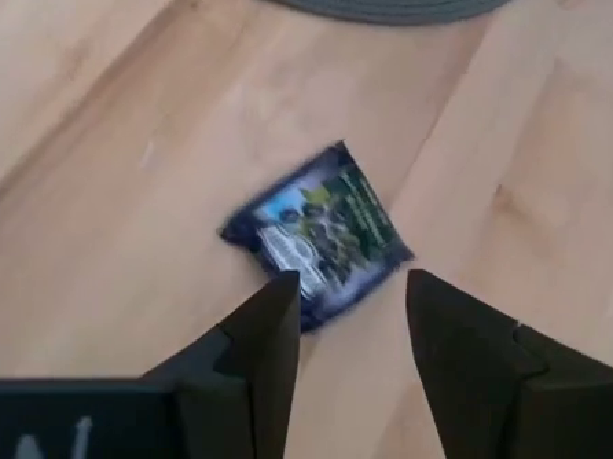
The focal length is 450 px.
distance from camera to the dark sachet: 188mm.
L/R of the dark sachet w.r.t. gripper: Left.
